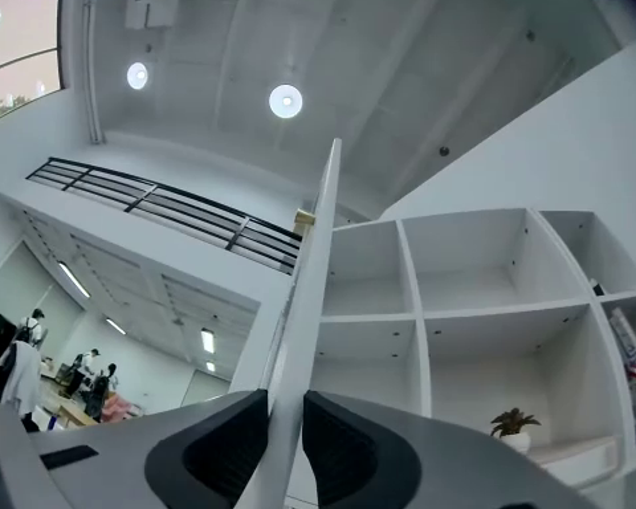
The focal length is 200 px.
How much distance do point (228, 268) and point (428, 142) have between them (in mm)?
4372

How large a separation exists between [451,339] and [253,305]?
1.805 m

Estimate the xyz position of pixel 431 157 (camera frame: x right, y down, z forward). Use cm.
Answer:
(234.4, -205.3, 391.3)

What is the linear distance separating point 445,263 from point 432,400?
0.423m

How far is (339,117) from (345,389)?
4.353 meters

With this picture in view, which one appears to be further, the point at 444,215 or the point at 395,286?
the point at 395,286

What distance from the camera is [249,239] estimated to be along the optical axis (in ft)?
8.282

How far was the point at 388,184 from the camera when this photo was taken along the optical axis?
14.626ft

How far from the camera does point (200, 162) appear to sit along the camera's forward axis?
11.218 feet

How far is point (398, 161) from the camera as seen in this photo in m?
4.120

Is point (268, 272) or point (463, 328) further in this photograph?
point (268, 272)

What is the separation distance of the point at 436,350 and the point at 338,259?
0.409 metres

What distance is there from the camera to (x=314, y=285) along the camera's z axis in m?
0.139

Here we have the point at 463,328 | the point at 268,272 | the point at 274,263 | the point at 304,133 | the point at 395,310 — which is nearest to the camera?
the point at 463,328

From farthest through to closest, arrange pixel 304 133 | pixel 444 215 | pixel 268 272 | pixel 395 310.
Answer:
pixel 304 133
pixel 268 272
pixel 395 310
pixel 444 215

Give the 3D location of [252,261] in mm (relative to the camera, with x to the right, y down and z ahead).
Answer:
(-693, 66, 2063)

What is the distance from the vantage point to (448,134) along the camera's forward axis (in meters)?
3.569

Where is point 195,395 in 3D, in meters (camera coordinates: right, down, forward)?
(-3.543, 4.063, 4.264)

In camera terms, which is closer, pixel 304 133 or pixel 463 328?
pixel 463 328

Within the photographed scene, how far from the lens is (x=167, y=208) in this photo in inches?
93.34

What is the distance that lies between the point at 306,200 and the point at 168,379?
6.146m

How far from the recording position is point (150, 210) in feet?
7.521

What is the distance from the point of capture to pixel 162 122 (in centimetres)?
330.4
